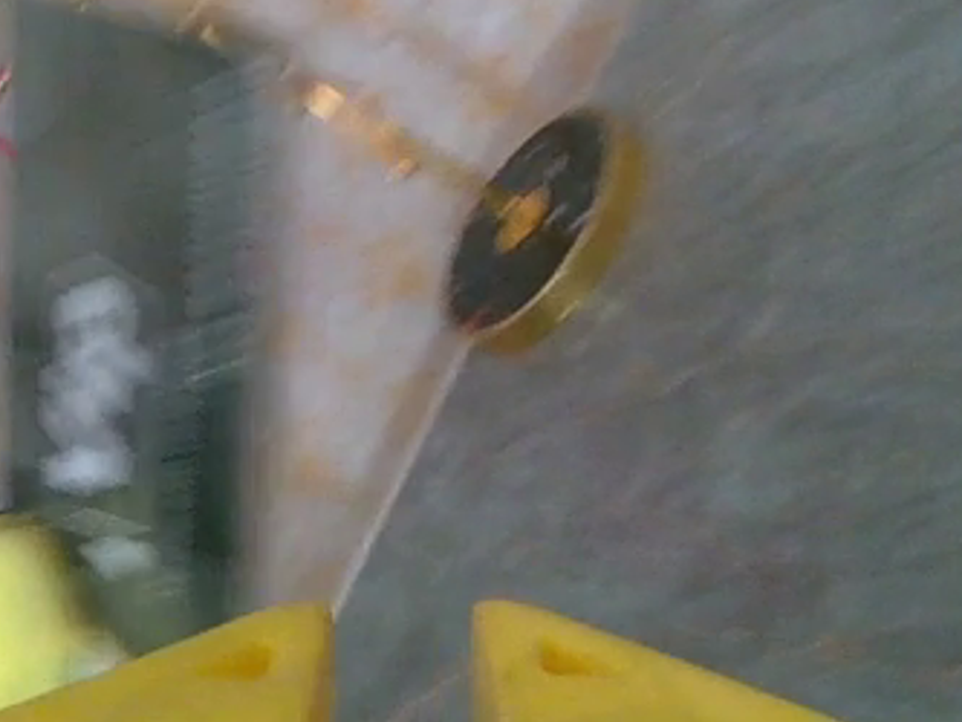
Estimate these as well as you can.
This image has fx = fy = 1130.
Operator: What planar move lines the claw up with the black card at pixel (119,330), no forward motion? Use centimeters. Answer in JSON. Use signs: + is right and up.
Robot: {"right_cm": -2.8, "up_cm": 1.6}
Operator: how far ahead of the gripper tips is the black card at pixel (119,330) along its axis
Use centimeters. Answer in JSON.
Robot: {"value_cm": 2.6}
